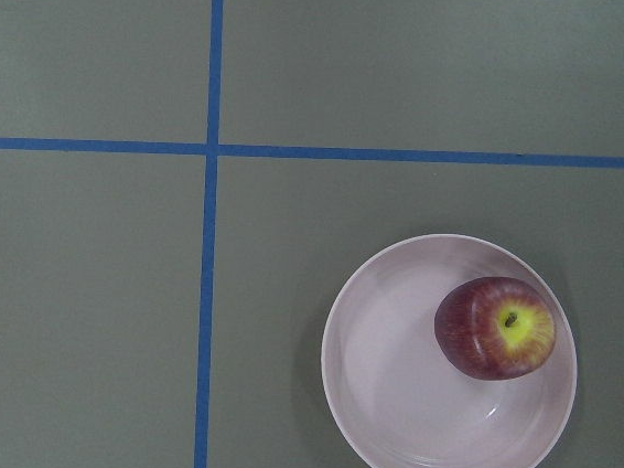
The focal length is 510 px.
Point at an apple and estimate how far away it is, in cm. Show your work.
Location: (494, 328)
Endpoints: (444, 354), (544, 304)
Span in the image = sqrt((544 - 444)^2 + (354 - 304)^2) = 112 px
Real span ≈ 7.8 cm
Distance = focal length * real span / span in the image = 510 * 7.8 / 112 = 35.5 cm
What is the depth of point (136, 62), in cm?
45.0
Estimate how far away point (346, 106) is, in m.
0.450
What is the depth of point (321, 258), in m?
0.433
